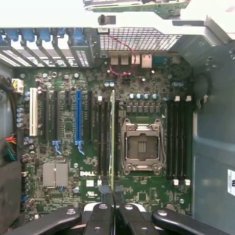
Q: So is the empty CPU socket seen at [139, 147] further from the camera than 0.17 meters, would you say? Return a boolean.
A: true
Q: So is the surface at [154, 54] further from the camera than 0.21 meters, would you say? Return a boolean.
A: true
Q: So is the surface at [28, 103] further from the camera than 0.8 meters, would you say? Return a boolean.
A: false
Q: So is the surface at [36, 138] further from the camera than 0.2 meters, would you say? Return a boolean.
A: true
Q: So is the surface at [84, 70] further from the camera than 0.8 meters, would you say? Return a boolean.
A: false
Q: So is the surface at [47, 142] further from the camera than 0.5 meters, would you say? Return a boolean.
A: false
